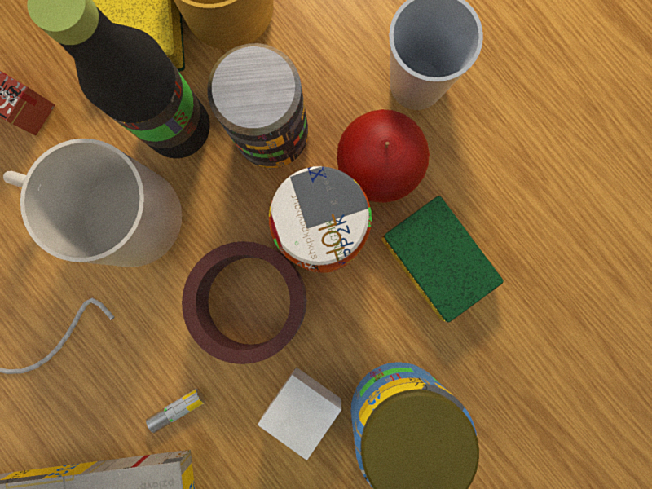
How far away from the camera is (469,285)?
487 millimetres

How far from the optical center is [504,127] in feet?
1.732

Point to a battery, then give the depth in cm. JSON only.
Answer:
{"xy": [175, 411], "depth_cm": 50.0}

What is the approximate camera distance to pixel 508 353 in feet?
1.685

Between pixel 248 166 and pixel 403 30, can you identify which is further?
pixel 248 166

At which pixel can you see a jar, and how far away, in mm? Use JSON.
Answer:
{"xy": [411, 431], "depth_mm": 379}

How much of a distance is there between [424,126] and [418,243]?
112 millimetres

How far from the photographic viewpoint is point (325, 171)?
407mm

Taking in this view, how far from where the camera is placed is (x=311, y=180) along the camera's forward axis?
1.333ft

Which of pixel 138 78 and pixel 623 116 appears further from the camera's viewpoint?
pixel 623 116

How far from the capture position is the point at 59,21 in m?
0.302

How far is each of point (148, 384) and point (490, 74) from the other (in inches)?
16.13

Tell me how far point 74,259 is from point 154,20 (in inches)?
8.55

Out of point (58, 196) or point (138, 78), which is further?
point (58, 196)

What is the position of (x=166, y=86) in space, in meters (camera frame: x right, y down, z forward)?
(-0.108, -0.107, 0.401)

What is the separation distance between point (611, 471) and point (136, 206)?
47.2 cm

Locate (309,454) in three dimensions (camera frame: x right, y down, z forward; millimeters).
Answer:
(-13, 165, 464)

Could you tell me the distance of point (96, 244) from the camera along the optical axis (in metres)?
0.522

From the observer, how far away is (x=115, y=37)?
342mm
